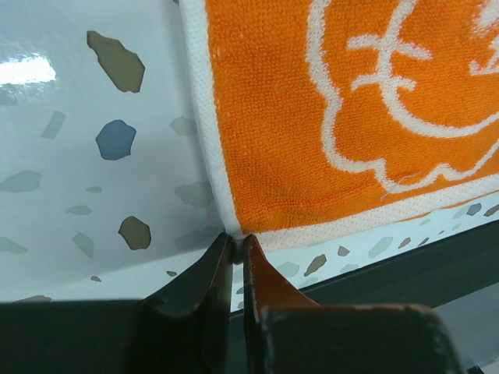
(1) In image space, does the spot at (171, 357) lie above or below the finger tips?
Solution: below
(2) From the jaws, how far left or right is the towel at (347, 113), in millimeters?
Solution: right 45 mm
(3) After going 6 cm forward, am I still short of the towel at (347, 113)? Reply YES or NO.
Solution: NO
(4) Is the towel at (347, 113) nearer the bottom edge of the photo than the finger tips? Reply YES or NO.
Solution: NO
